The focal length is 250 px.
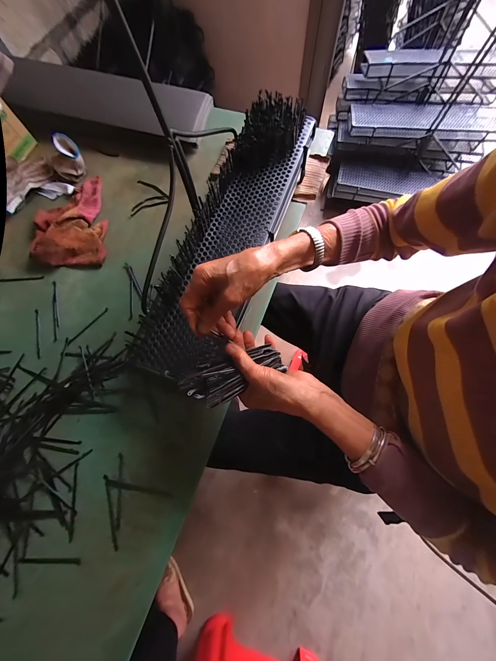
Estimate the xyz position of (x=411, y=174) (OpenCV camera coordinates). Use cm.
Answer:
(75.9, -72.3, 114.0)

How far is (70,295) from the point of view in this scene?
52.9cm

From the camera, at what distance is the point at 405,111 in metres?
1.041

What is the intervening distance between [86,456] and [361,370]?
0.491m

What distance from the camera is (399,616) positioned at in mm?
778

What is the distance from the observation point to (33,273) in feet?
1.775

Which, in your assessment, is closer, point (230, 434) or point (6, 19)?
point (230, 434)

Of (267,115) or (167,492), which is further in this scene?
(267,115)

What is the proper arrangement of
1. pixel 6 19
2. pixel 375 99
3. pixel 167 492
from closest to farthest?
pixel 167 492
pixel 6 19
pixel 375 99

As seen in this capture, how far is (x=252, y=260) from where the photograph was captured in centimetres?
28.2

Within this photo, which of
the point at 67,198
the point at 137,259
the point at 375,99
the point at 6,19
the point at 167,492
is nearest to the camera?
the point at 167,492

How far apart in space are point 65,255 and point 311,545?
113.9 centimetres

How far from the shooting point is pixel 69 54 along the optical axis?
957 mm

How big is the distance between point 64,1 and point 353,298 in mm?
1453

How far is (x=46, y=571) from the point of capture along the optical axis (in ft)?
1.231

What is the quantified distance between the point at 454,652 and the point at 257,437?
3.423 feet

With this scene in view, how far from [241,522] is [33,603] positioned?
67.6 centimetres

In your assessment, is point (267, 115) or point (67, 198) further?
point (67, 198)

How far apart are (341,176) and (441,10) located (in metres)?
0.640

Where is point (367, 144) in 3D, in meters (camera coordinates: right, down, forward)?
(0.532, -0.829, 1.091)

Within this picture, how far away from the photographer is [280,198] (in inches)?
18.77

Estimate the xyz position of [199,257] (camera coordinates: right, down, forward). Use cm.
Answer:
(-8.8, -13.1, 44.4)

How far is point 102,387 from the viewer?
0.460 meters
